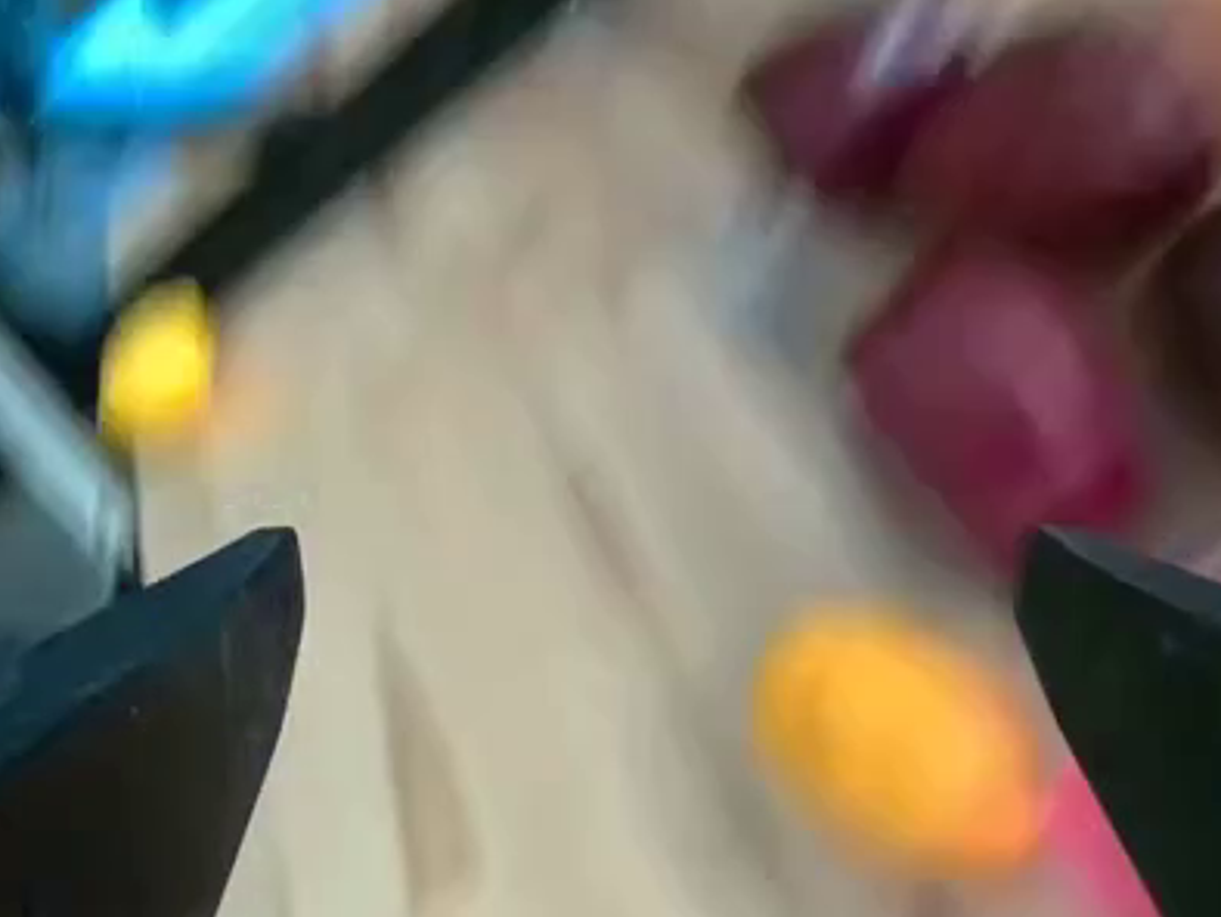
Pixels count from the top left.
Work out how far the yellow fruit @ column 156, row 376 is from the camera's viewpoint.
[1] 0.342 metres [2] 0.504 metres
[2] 0.504 metres
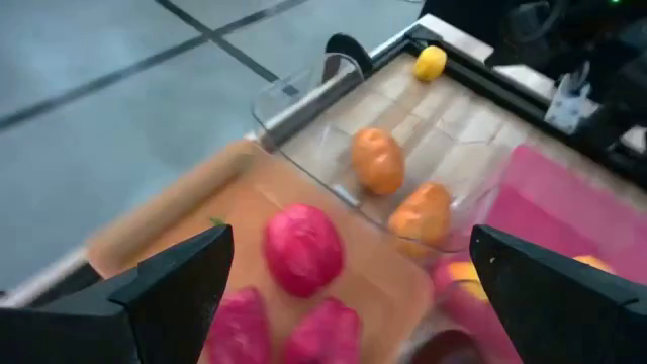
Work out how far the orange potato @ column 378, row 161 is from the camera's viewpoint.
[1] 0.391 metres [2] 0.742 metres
[1] 0.391 metres
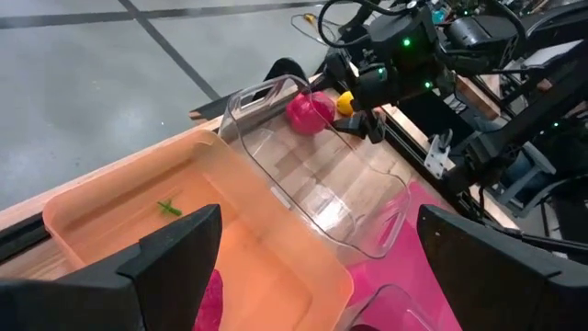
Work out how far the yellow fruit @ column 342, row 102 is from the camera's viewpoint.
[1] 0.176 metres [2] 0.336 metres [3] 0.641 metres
[3] 0.641 metres
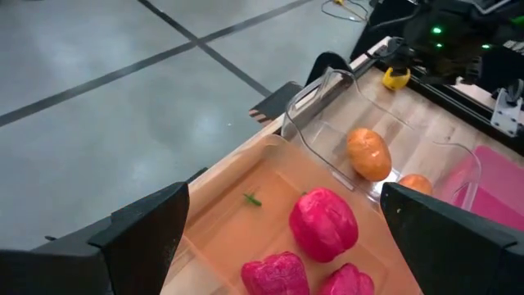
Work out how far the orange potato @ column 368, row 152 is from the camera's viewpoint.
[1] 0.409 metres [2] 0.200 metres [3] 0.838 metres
[1] 0.409 metres
